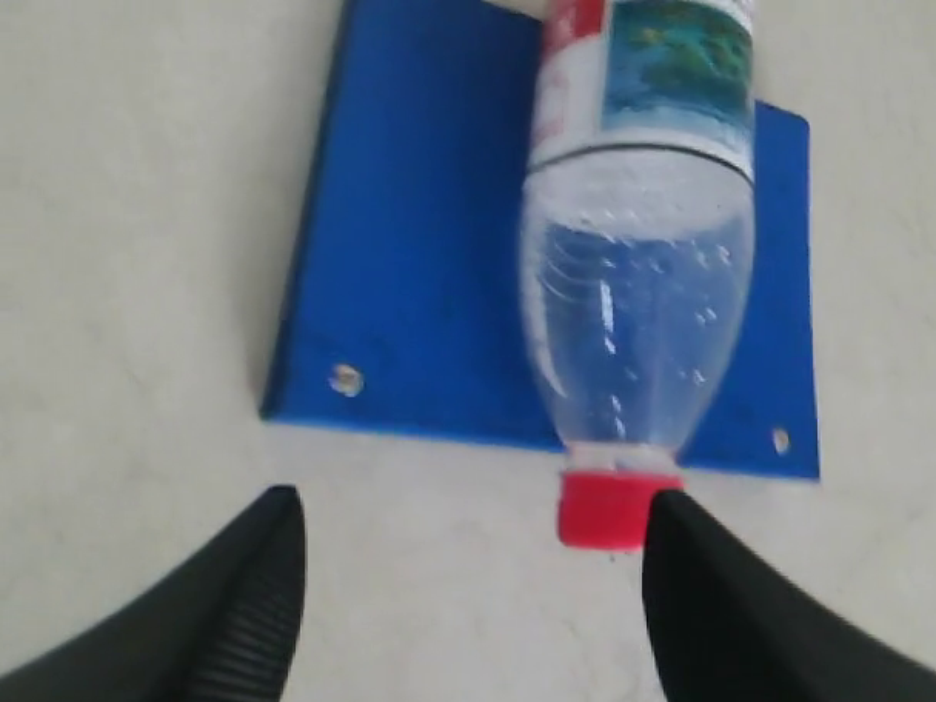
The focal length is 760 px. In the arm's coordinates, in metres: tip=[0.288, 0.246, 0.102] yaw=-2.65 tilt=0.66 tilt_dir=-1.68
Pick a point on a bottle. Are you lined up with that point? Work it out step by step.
Bottle: at (638, 245)
Going straight down, the gripper lands at: (327, 506)
Offset right in the image ≈ 0.059 m
Offset up in the image ≈ 0.067 m
Image right, in the arm's axes = (cos(yaw), sin(yaw)) = (cos(-2.65), sin(-2.65)) = (-0.882, -0.472)
Image up, in the arm's axes = (-sin(yaw), cos(yaw)) = (0.472, -0.882)
Move = offset right × image right + offset up × image up = 0.059 × (-0.882, -0.472) + 0.067 × (0.472, -0.882) = (-0.020, -0.087) m
Target = tip + move = (0.288, 0.246) + (-0.020, -0.087) = (0.268, 0.159) m
Length of the move = √((-0.020)² + (-0.087)²) = 0.089 m
Lined up (within 0.02 m)? 0.089 ≥ 0.02, so no
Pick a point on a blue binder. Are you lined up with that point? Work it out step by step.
Blue binder: at (402, 293)
Going straight down, the gripper lands at: (327, 506)
Offset right in the image ≈ 0.014 m
Offset up in the image ≈ 0.060 m
Image right, in the arm's axes = (cos(yaw), sin(yaw)) = (cos(-2.65), sin(-2.65)) = (-0.882, -0.472)
Image up, in the arm's axes = (-sin(yaw), cos(yaw)) = (0.472, -0.882)
Move = offset right × image right + offset up × image up = 0.014 × (-0.882, -0.472) + 0.060 × (0.472, -0.882) = (0.016, -0.060) m
Target = tip + move = (0.288, 0.246) + (0.016, -0.060) = (0.304, 0.186) m
Length of the move = √(0.016² + (-0.060)²) = 0.062 m
Lined up (within 0.02 m)? 0.062 ≥ 0.02, so no
